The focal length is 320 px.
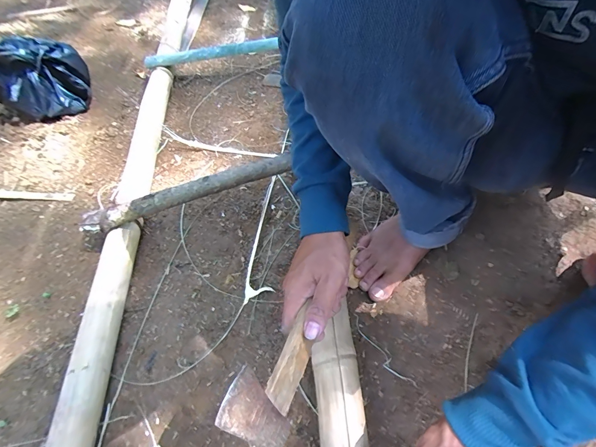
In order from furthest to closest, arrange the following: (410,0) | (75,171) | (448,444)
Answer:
(75,171) → (448,444) → (410,0)

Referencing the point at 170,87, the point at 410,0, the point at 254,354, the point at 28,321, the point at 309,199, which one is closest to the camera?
the point at 410,0

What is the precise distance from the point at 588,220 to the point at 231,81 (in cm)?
79.9

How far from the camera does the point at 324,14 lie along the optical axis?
0.178 metres

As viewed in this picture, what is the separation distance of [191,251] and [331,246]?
29.9 centimetres

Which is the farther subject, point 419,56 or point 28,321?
point 28,321

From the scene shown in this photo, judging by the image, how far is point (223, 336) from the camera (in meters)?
0.464

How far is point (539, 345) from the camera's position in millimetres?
269

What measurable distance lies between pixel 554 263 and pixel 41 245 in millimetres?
837

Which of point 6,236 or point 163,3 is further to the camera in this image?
point 163,3

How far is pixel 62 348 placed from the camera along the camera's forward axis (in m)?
0.477

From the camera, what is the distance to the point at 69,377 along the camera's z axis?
0.402m

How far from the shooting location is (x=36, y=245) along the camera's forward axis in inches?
21.90

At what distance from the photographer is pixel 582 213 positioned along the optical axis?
55.0 centimetres

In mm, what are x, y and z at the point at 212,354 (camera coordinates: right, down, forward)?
(-120, 182, 451)

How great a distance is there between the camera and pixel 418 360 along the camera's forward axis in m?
0.429

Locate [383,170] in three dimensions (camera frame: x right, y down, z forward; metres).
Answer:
(0.068, -0.042, 0.257)

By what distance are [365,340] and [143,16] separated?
1219 millimetres

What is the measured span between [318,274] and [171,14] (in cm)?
92.3

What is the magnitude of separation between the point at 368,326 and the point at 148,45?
38.08 inches

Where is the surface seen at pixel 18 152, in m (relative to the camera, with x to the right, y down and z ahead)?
(-0.581, -0.148, 0.675)

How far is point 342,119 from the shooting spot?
0.207 metres

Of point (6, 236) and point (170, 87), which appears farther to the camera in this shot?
point (170, 87)
